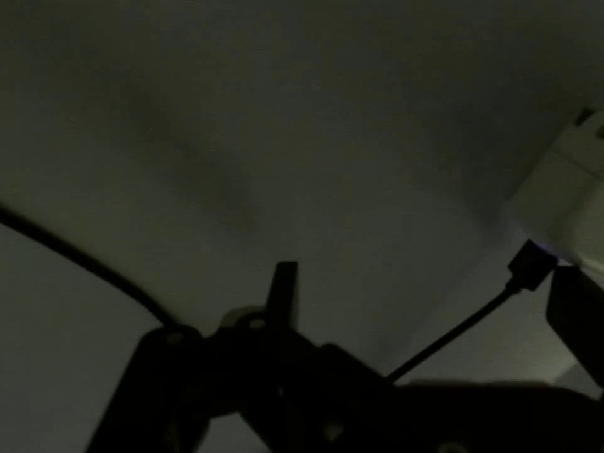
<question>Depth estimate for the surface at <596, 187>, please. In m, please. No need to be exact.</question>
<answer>0.13 m.</answer>
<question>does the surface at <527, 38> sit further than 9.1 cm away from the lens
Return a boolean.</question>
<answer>True</answer>
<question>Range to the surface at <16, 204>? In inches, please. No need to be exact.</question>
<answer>6 in.</answer>
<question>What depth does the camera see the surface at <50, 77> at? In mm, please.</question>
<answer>141 mm.</answer>
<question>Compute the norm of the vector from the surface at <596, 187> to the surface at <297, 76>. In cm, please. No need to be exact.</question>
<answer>10 cm.</answer>
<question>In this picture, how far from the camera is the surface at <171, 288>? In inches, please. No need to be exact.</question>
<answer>7 in.</answer>
